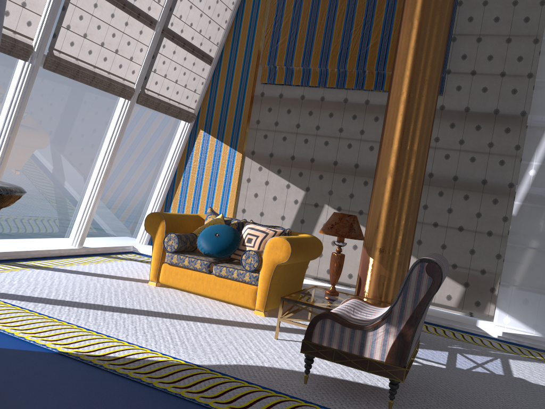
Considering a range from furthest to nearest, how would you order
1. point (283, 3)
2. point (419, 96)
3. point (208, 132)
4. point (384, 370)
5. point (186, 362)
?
point (208, 132), point (283, 3), point (419, 96), point (186, 362), point (384, 370)

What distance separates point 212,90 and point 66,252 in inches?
129

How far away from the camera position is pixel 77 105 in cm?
2734

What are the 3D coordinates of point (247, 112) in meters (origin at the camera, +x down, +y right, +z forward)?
(-1.49, -0.55, 7.26)

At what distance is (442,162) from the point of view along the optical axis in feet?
20.4

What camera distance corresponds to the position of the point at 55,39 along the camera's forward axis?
16.2 ft

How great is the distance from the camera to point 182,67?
6.86m

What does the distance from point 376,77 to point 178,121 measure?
90.1ft

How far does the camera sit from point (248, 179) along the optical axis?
724cm

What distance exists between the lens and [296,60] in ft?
22.5

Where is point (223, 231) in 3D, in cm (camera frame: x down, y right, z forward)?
(24, -65, 515)

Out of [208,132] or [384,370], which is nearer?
[384,370]

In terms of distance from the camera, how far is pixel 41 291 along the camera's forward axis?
432 centimetres

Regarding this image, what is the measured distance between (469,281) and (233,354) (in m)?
3.75

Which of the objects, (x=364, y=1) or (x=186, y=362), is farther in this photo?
(x=364, y=1)

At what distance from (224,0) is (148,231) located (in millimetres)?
3848

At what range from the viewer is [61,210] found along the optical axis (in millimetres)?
27916

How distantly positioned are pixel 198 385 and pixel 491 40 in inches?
218

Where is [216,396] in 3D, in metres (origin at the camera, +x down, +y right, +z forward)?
(1.09, -0.38, 2.74)

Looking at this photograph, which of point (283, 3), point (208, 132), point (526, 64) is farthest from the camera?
point (208, 132)

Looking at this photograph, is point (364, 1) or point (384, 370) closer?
point (384, 370)

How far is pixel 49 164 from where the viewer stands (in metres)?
26.8

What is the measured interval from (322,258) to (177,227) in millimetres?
2277
